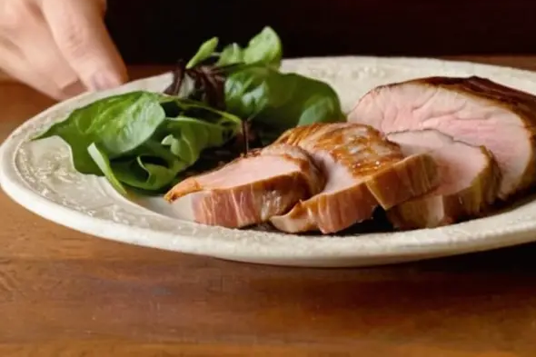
Estimate how far from the lens the mixed greens seen at x=196, y=117 is. A rough figure will do. Answer: 639 mm or so.
